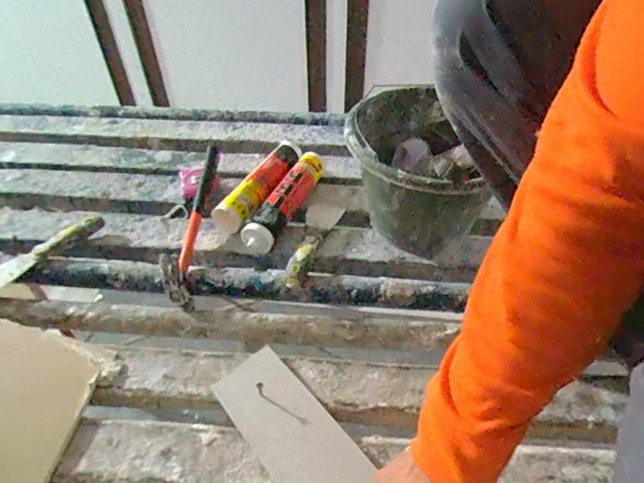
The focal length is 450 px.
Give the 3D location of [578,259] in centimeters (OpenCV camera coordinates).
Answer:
(15.7, 1.1, 27.5)

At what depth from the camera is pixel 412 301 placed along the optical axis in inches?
24.57

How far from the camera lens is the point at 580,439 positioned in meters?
0.501

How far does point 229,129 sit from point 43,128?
413mm

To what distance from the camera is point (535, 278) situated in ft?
0.953

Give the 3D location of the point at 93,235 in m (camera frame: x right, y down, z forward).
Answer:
(-0.361, -0.009, 0.709)

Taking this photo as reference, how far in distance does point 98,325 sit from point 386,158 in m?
0.493

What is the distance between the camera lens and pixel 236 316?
24.52 inches

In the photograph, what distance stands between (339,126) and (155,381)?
62.5 cm

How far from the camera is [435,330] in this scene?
1.951ft

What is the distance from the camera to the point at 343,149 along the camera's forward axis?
89.9 cm

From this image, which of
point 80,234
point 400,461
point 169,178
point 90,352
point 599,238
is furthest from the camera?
point 169,178

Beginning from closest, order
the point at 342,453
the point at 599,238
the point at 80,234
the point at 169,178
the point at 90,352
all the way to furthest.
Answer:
the point at 599,238, the point at 342,453, the point at 90,352, the point at 80,234, the point at 169,178

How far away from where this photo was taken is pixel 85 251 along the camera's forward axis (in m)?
0.701

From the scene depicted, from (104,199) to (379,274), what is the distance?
19.94 inches

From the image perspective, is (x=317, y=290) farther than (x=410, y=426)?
Yes

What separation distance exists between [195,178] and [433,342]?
0.481 meters

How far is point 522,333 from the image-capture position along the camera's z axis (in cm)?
30.6

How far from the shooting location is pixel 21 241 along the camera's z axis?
735mm

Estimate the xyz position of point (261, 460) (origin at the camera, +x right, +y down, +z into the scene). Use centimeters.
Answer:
(-6.5, 23.6, 48.5)

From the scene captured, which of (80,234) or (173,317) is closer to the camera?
(173,317)

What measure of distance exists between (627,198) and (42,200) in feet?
2.826

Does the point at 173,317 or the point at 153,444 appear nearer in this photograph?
the point at 153,444
